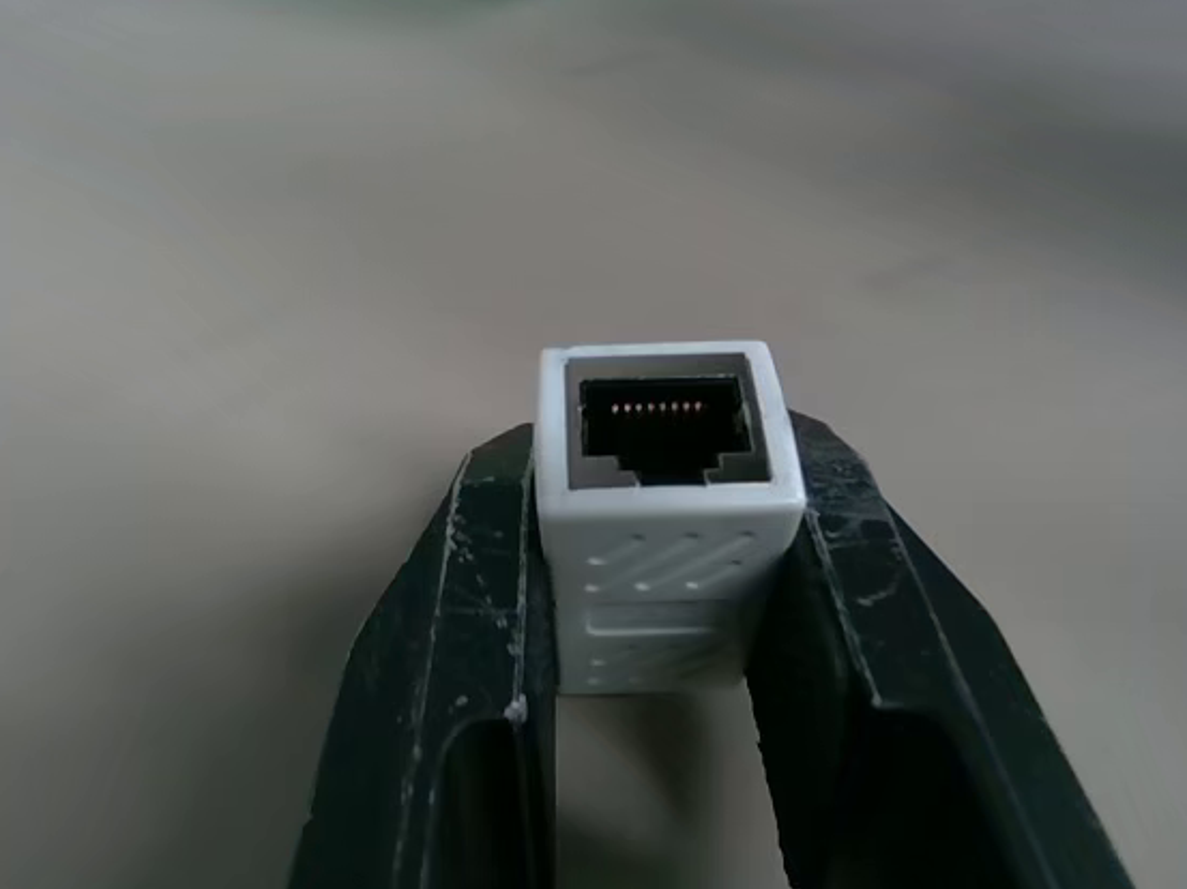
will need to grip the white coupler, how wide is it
21 mm
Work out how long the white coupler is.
33 mm
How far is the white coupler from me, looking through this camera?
69 mm
